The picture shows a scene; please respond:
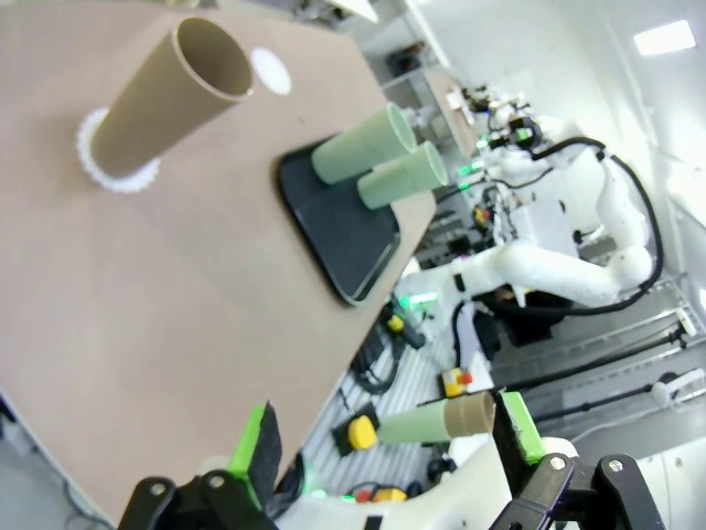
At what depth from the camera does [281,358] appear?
465 millimetres

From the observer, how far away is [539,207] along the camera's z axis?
98.14 inches

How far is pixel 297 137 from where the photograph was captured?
2.127 feet

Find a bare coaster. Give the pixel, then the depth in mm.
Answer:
(270,72), 638 mm

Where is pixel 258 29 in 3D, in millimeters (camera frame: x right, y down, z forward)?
(-176, -457, 650)

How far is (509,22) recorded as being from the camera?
3994 millimetres

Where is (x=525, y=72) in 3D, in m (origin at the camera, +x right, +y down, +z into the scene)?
(2.133, -2.453, 4.219)

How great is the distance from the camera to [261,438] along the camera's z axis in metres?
0.12

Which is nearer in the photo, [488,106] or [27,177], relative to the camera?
[27,177]

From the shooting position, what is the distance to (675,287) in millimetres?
3379

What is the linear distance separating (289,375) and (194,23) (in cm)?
38.6

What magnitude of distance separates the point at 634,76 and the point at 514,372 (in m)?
3.44

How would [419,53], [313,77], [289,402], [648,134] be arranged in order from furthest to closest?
[419,53] > [648,134] > [313,77] > [289,402]

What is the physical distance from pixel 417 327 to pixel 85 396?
3.153 ft

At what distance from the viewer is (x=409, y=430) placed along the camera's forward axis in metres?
0.81

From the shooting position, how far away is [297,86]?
0.70 m

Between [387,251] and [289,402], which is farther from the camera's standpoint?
[387,251]

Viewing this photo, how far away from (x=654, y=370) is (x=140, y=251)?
395.2cm
